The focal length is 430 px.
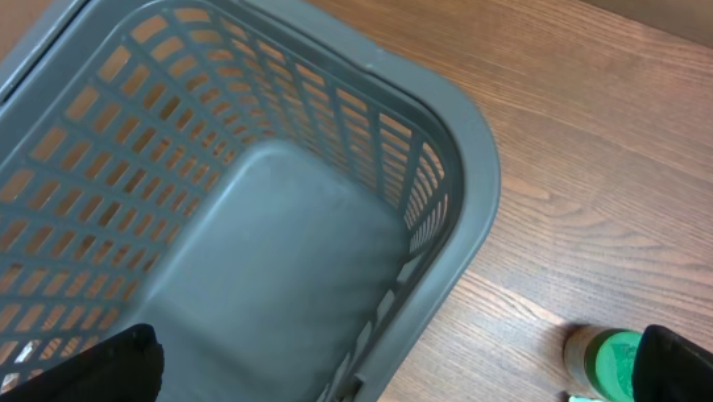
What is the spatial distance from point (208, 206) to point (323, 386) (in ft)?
0.79

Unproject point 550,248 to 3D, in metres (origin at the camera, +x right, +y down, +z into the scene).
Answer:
(0.219, 0.054, 0.473)

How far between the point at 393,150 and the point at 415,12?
1.076ft

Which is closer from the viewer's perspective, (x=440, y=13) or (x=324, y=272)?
(x=324, y=272)

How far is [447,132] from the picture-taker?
231 mm

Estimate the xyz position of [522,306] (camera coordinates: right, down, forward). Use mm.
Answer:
(184, 116, 464)

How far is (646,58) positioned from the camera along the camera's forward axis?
50.9cm

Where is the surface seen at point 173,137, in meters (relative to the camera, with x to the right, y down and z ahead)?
(-0.173, -0.060, 0.413)

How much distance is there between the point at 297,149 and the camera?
51.0 cm

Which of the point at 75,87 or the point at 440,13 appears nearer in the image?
the point at 75,87

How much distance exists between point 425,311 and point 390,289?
0.744ft

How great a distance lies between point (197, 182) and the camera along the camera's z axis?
19.00 inches

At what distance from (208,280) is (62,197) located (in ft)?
0.60

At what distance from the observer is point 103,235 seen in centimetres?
40.4

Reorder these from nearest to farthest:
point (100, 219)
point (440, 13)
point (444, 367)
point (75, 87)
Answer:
point (75, 87) < point (100, 219) < point (444, 367) < point (440, 13)

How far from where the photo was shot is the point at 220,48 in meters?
0.35

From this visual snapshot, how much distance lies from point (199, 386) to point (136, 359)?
0.43 meters

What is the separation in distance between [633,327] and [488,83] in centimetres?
32.4

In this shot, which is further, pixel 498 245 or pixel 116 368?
pixel 498 245

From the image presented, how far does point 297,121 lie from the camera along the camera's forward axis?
1.399 feet

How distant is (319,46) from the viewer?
258 millimetres

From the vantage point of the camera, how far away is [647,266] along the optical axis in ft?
1.49

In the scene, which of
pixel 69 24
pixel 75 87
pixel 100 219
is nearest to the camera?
pixel 69 24
